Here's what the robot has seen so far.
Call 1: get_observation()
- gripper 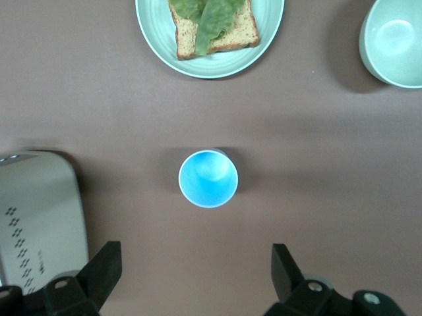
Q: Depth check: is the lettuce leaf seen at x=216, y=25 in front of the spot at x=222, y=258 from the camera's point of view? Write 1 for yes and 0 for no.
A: 1
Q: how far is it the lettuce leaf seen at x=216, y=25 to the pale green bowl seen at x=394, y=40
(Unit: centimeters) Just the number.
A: 24.7
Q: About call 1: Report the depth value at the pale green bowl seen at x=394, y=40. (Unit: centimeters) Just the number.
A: 35.1
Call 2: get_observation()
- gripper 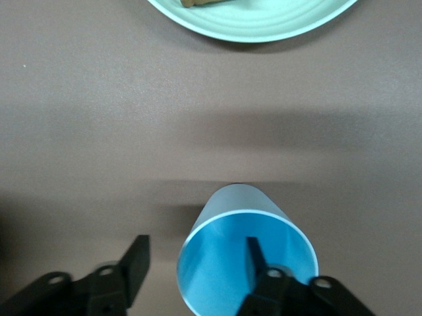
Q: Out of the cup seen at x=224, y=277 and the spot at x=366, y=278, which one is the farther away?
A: spot at x=366, y=278
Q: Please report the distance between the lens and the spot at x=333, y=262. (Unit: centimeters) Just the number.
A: 22.4
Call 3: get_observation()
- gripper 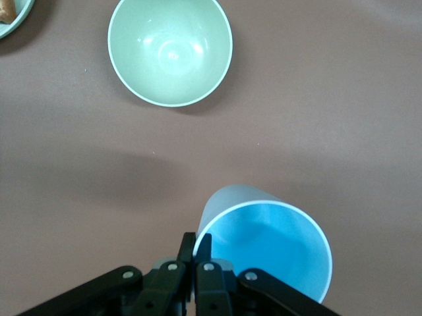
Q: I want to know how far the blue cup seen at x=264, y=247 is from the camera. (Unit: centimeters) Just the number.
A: 19.6
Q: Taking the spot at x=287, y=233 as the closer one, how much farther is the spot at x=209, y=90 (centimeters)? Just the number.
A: 10.6
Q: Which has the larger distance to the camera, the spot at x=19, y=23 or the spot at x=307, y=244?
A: spot at x=19, y=23
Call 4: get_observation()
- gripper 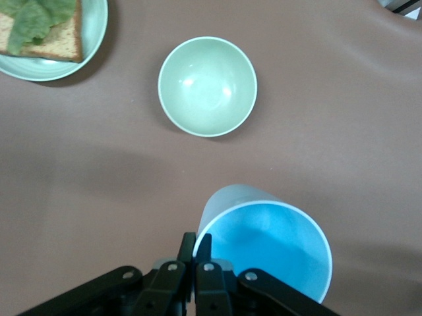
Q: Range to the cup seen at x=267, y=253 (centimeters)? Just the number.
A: 19.0
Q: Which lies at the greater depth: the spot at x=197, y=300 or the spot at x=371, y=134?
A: spot at x=371, y=134
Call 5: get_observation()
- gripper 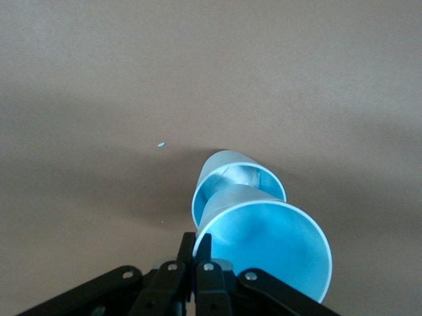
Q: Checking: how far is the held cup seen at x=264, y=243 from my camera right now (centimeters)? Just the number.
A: 19.8
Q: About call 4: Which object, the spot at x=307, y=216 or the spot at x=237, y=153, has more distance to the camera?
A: spot at x=237, y=153
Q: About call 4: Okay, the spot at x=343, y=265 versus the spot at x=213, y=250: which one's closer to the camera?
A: spot at x=213, y=250
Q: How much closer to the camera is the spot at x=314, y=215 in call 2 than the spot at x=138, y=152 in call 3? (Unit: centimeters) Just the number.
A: 12.9
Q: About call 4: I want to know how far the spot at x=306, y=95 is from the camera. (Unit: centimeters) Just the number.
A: 41.2
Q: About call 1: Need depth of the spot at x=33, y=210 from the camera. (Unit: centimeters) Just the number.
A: 31.8
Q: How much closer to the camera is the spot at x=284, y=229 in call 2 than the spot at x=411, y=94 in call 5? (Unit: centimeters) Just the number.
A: 8.3
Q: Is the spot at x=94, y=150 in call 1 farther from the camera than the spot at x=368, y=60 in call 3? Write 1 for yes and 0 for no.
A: 1
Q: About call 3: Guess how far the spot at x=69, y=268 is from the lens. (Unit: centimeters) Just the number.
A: 36.2
